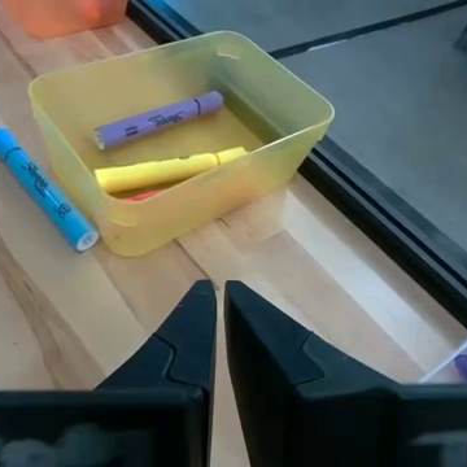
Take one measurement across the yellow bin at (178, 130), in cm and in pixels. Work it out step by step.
Actual size ≈ 13.6 cm
Edges: (149, 48), (227, 212)
Apparent size = sqrt((227 - 149)^2 + (212 - 48)^2) = 182 px
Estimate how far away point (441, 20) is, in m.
2.620
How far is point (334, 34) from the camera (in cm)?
230.2
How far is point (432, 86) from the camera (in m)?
2.133
